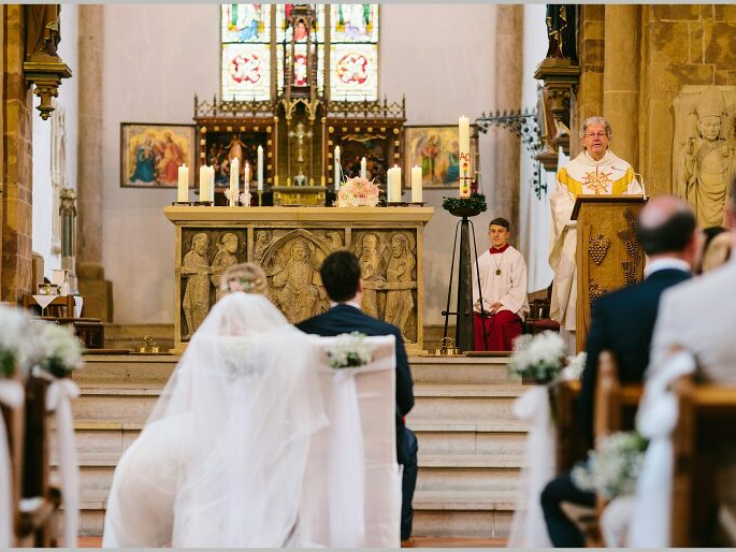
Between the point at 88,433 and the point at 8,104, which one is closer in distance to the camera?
the point at 88,433

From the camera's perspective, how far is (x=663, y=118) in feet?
39.7

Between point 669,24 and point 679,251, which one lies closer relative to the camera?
point 679,251

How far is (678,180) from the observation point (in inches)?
470

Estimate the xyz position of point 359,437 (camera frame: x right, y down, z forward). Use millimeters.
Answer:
(-37, 702, 5851)

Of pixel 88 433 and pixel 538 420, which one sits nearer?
pixel 538 420

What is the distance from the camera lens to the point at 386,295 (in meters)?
10.9

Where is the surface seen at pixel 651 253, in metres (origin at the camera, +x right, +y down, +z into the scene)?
(0.95, -0.07, 4.52)

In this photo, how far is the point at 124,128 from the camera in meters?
19.1

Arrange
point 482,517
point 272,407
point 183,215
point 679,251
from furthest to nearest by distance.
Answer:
1. point 183,215
2. point 482,517
3. point 272,407
4. point 679,251

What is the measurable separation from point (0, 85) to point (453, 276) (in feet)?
28.7

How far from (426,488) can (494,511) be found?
0.58 m

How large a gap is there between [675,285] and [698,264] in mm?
1793

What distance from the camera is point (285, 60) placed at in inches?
702

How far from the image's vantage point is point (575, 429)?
4.75m

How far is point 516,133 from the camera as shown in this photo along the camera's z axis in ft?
62.0

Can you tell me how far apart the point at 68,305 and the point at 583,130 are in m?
6.35

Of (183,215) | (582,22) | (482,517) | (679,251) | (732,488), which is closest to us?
(732,488)

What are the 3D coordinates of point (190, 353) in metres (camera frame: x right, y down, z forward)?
(-0.77, 0.34, 5.84)

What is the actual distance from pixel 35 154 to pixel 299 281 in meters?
6.19

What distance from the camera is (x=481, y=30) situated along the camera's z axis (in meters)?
19.7

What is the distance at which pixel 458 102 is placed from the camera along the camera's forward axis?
63.7 feet

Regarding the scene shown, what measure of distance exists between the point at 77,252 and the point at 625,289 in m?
15.4
